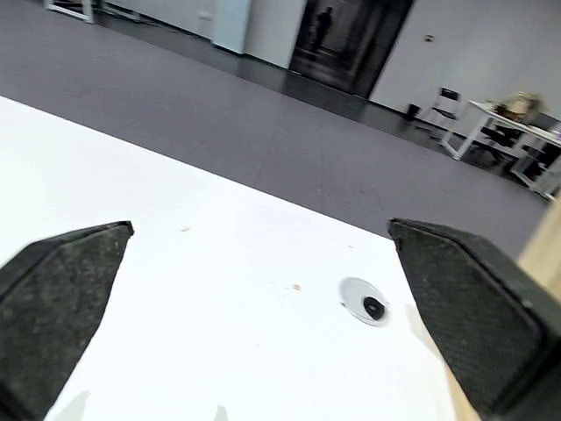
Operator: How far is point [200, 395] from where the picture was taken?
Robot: Around 7.5 inches
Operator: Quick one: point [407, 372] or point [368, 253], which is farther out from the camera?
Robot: Point [368, 253]
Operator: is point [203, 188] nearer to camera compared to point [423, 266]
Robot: No
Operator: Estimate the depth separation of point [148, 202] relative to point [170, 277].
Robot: Around 2.6 inches
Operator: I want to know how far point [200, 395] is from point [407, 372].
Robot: Around 7.6 inches
